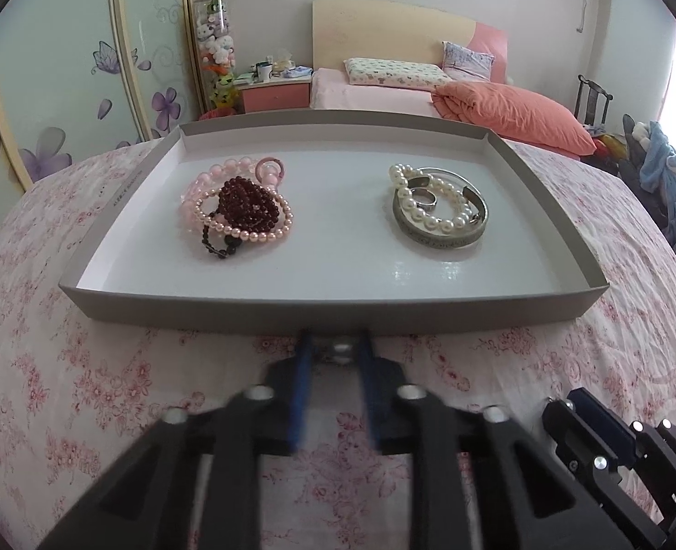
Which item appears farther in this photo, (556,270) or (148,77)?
(148,77)

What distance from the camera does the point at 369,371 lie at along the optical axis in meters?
0.092

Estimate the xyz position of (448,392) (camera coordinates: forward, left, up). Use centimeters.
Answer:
(11.4, -5.1, -5.4)

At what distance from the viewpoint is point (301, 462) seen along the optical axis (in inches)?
3.76

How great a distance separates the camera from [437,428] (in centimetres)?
6.2

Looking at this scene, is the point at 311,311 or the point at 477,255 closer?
the point at 311,311

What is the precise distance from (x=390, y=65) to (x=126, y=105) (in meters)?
1.531

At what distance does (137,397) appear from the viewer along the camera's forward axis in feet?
0.343

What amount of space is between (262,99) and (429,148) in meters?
1.703

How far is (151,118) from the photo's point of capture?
1116 mm

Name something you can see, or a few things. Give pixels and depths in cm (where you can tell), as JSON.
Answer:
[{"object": "white pearl bracelet", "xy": [432, 203]}, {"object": "orange quilt", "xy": [514, 109], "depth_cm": 78.5}, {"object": "pink bead bracelet", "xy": [254, 237]}, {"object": "silver bangle", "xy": [441, 237]}, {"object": "dark red bead bracelet", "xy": [248, 205]}]

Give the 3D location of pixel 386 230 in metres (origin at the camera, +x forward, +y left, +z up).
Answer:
(0.176, -0.031, 0.028)

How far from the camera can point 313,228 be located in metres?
0.176

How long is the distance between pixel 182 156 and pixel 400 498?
1.037 feet

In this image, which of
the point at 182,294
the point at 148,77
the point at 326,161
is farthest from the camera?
the point at 148,77

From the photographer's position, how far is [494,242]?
0.566 ft

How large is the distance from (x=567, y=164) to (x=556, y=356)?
0.339 m

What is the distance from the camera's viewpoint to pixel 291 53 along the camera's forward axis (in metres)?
1.509
